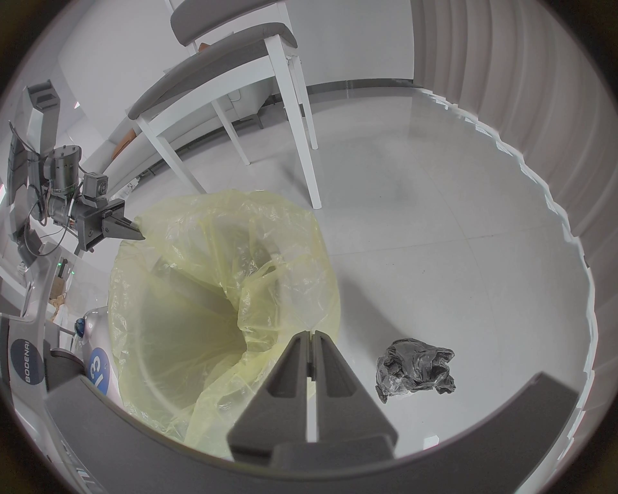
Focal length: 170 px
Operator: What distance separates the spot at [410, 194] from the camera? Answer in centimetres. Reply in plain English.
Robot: About 44.3 cm from the camera.
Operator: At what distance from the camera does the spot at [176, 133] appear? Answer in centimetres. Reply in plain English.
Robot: Depth: 86.2 cm.
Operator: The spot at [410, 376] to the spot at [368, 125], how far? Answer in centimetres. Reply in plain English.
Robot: Somewhere around 99.0 cm.
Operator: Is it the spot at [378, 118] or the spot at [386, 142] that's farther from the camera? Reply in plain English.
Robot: The spot at [378, 118] is the farther one.
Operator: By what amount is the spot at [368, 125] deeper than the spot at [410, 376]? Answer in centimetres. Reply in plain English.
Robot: Approximately 56.4 cm.
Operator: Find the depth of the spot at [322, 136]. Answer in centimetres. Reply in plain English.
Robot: Roughly 72.5 cm from the viewpoint.
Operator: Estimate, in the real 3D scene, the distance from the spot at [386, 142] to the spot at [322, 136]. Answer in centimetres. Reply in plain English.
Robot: Approximately 30.7 cm.
